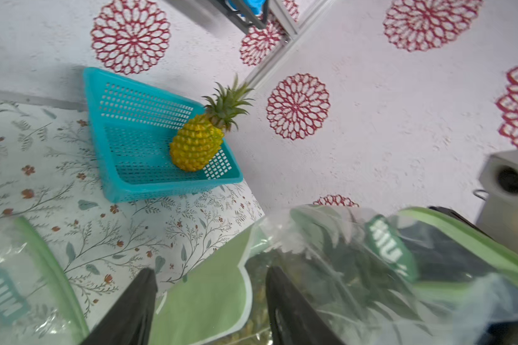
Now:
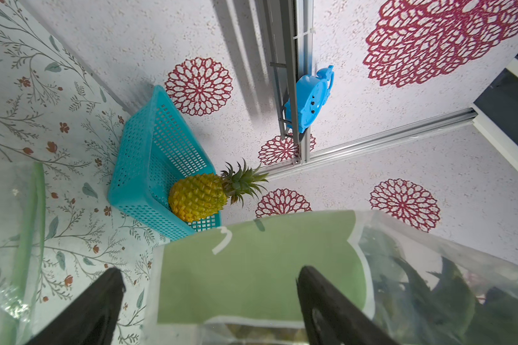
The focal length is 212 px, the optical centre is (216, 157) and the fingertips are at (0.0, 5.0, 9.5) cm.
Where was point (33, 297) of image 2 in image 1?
[83, 309]
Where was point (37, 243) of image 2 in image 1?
[60, 274]
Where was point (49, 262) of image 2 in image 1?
[82, 277]
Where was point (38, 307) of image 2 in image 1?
[93, 309]
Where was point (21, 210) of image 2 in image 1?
[32, 258]
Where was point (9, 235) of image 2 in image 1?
[36, 280]
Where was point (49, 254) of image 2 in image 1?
[80, 271]
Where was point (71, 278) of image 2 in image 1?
[109, 275]
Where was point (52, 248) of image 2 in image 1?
[79, 266]
